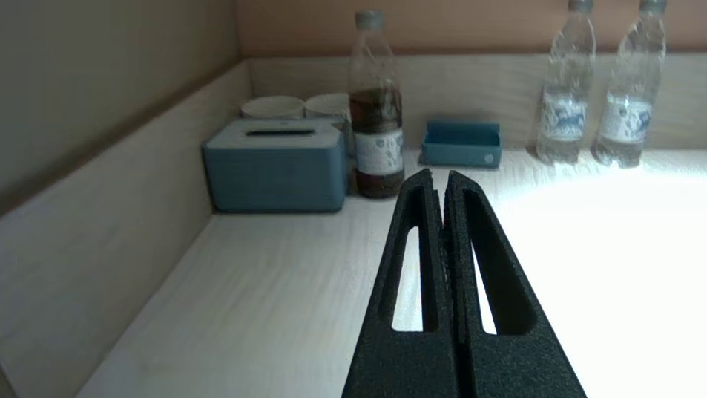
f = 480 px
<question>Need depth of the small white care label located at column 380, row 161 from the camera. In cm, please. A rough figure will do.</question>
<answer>about 61 cm</answer>
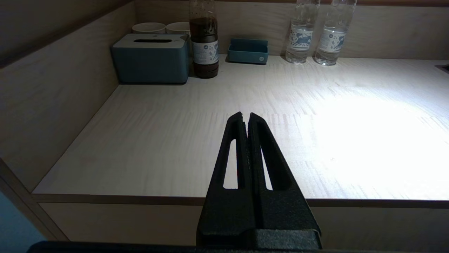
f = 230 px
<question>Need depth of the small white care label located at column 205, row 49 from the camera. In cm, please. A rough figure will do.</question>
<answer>about 54 cm</answer>
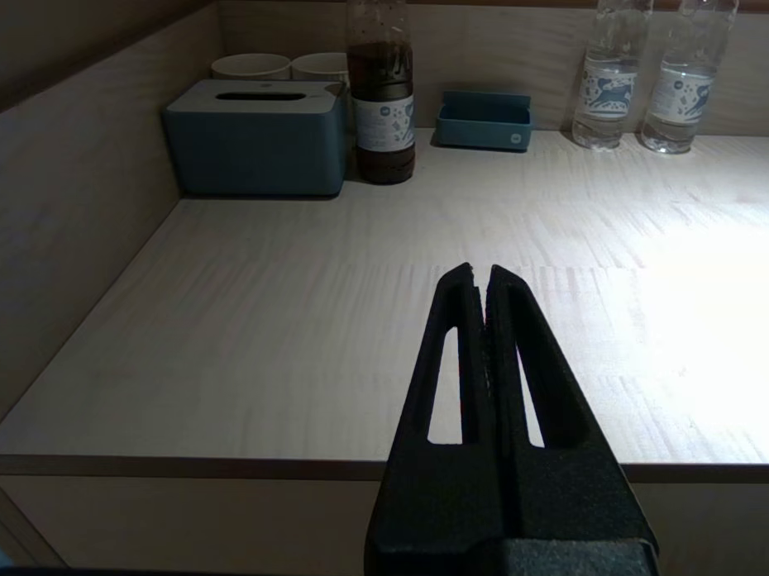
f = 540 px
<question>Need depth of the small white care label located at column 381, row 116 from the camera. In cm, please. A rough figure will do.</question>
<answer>about 54 cm</answer>
